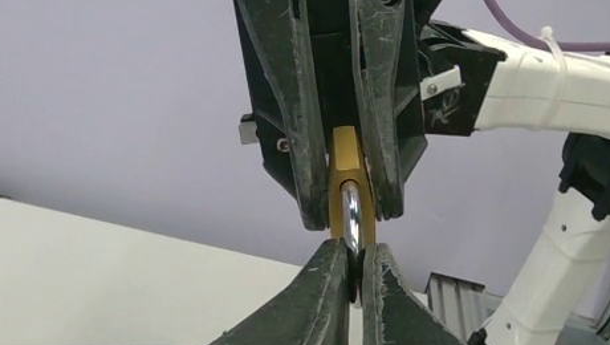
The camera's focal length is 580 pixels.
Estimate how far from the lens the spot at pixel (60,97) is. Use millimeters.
883mm
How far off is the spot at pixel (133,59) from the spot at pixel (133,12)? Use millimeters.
64mm
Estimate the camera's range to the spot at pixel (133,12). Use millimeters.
812mm
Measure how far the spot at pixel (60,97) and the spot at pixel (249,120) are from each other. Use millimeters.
714mm
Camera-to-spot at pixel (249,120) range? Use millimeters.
253mm
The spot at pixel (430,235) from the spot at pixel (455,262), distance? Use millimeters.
66mm
